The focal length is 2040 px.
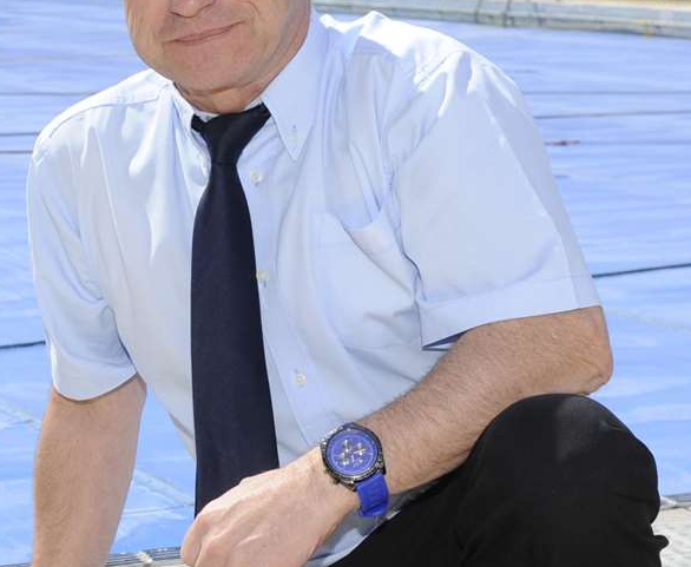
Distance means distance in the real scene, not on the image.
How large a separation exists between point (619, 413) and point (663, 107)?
7.90m

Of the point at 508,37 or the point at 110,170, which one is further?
the point at 508,37

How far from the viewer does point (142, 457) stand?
5.13 metres

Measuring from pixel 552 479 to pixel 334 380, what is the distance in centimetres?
39

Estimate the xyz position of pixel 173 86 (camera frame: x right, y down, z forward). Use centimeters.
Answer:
(-24, -27, 280)

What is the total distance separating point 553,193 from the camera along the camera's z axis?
2604 mm

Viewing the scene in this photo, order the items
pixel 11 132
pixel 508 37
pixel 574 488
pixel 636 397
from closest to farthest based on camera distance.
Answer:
pixel 574 488
pixel 636 397
pixel 11 132
pixel 508 37

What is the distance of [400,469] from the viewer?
2.45m

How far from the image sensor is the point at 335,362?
2623 millimetres

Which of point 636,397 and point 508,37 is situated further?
point 508,37

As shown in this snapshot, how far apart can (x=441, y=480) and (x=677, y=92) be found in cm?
1201

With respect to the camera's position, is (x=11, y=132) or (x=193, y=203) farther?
(x=11, y=132)

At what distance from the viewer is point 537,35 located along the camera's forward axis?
19.9 m

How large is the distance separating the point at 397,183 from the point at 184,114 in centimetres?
34

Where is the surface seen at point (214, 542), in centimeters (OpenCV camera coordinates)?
(-15, 30, 240)

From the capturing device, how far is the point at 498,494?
2.39 meters

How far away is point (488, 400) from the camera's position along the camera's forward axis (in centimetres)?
247

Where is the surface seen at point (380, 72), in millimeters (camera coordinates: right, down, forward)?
(45, -273, 2643)

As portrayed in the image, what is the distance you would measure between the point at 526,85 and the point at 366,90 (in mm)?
12236

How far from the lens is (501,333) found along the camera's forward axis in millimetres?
2510

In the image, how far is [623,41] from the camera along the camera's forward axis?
19195 mm

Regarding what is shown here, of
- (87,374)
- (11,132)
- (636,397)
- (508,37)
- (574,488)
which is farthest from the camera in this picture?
(508,37)

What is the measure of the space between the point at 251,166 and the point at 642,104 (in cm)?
1103
